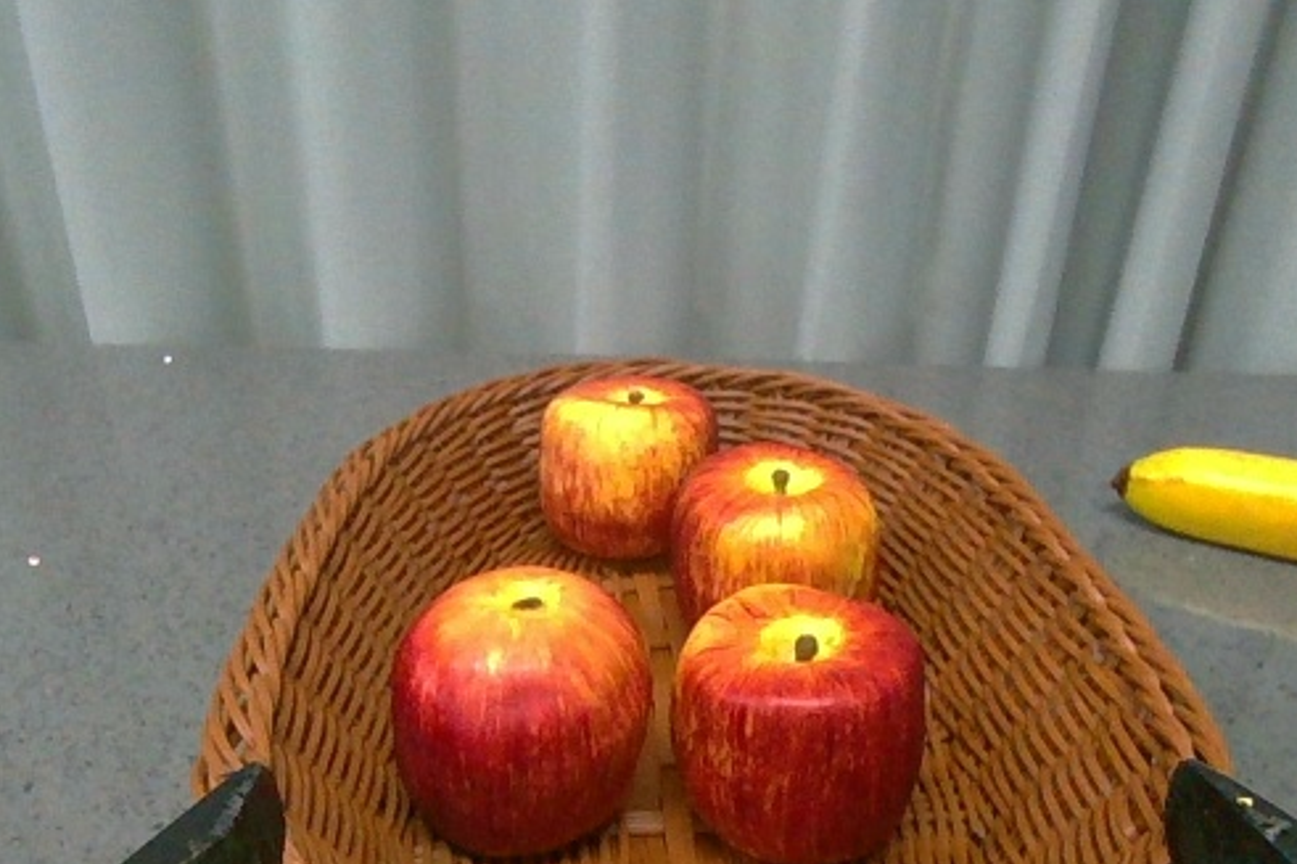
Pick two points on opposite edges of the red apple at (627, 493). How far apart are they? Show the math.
Real size: about 7.1 cm
Endpoints: (627, 376), (627, 558)
Apparent size = 558 - 376 = 182 px
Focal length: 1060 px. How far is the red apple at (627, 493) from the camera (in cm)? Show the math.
Depth = focal length * real size / apparent size = 1060 * 7.1 / 182 = 41.4 cm
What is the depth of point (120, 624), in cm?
39.6
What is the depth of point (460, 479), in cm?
41.5
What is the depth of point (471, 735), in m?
0.249
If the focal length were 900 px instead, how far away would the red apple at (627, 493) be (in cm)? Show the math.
Depth = focal length * real size / apparent size = 900 * 7.1 / 182 = 35.1 cm
